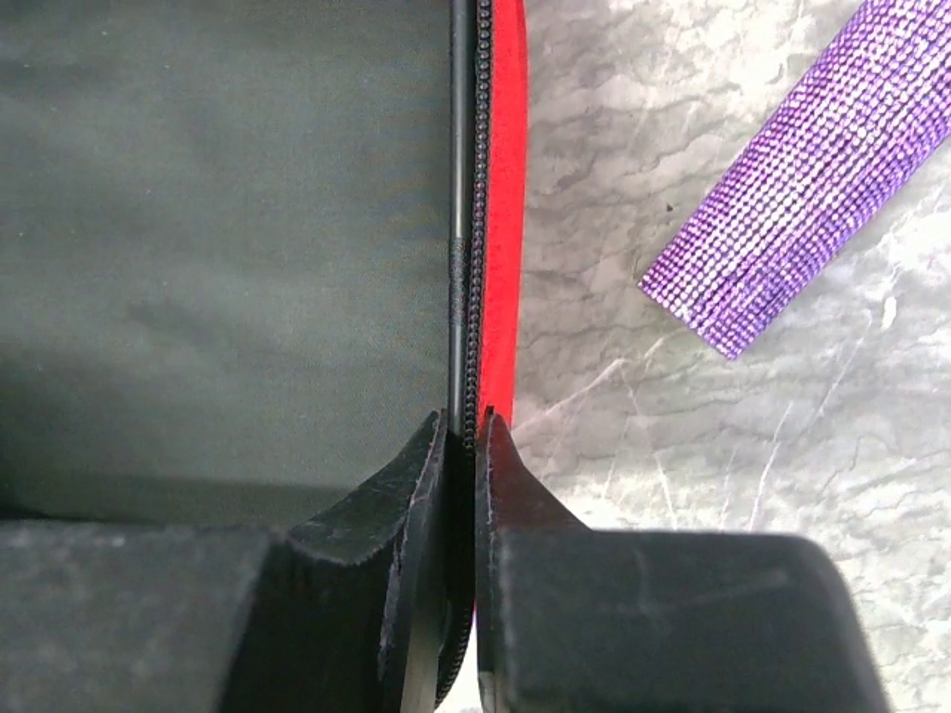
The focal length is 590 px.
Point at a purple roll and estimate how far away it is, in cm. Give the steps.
Position in the image: (867, 115)
Endpoints: (768, 122), (875, 211)
Apparent size = √((875 - 768)² + (211 - 122)²) = 139 px
Physical size ≈ 3.7 cm
Distance from the camera = focal length · physical size / apparent size = 590 · 3.7 / 139 = 15.7 cm
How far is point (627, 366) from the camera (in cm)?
19.4
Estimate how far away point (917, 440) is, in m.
0.184
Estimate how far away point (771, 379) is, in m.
0.188
